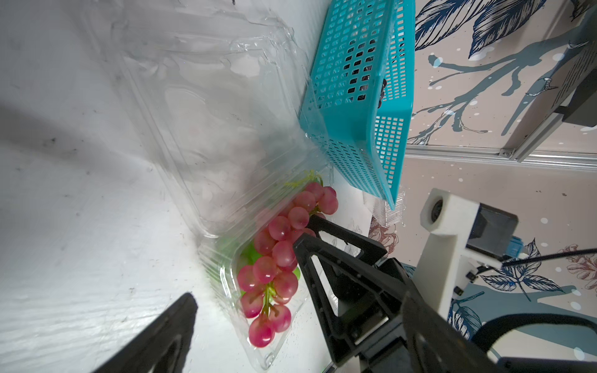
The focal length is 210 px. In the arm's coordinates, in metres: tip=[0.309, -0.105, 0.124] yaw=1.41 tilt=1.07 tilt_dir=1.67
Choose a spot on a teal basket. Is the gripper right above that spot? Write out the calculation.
Teal basket: pixel (365, 49)
Going straight down, the gripper lands at: (162, 239)
Offset right in the image ≈ 0.180 m
Offset up in the image ≈ 0.145 m
Image right, in the arm's axes = (cos(yaw), sin(yaw)) = (cos(1.41), sin(1.41)) = (0.160, 0.987)
Image up, in the arm's axes = (-sin(yaw), cos(yaw)) = (-0.987, 0.160)
Move = offset right * image right + offset up * image up = 0.180 * (0.160, 0.987) + 0.145 * (-0.987, 0.160) = (-0.114, 0.201) m
New position = tip + move = (0.309, -0.105) + (-0.114, 0.201) = (0.195, 0.096) m
Distance to move = sqrt((-0.114)^2 + 0.201^2) = 0.231 m
Lined up (within 0.02 m)? 0.231 >= 0.02, so no
